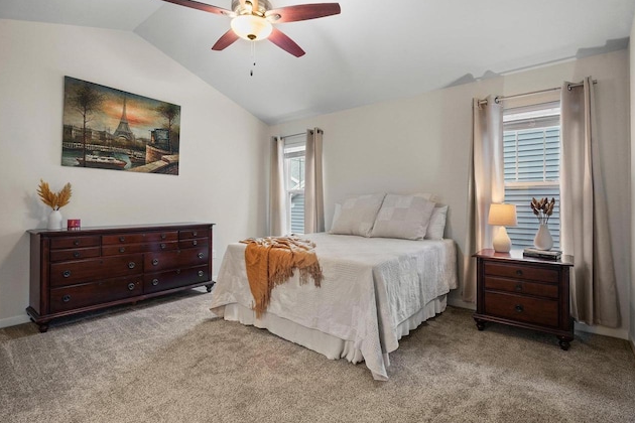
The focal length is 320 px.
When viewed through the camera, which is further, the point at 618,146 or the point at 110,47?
the point at 110,47

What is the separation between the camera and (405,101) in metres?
3.72

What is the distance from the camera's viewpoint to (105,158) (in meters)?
3.38

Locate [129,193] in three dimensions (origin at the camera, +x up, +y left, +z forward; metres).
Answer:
(0.20, 2.12, 3.59)

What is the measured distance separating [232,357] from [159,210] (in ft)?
7.75

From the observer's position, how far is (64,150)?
10.2ft

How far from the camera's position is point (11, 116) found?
2812 mm

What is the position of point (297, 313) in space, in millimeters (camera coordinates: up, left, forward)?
(-757, 146, 2363)

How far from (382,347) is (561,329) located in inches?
55.8

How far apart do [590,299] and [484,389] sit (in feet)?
4.78

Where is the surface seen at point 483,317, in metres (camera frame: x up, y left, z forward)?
(-0.88, -1.37, 2.64)

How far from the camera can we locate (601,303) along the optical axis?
2533 millimetres

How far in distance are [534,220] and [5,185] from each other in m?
4.80

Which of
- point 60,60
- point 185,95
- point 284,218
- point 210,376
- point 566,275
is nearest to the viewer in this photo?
point 210,376

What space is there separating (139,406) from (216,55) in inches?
136

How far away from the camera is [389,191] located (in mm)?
3866

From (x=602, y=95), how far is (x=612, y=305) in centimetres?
169

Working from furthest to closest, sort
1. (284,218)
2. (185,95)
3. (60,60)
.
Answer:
(284,218)
(185,95)
(60,60)

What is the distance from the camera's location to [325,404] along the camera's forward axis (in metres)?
1.68

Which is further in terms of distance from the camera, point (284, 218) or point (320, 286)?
point (284, 218)

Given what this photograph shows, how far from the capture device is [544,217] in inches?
106

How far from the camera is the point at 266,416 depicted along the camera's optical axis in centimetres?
157

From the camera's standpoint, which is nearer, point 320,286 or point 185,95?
point 320,286
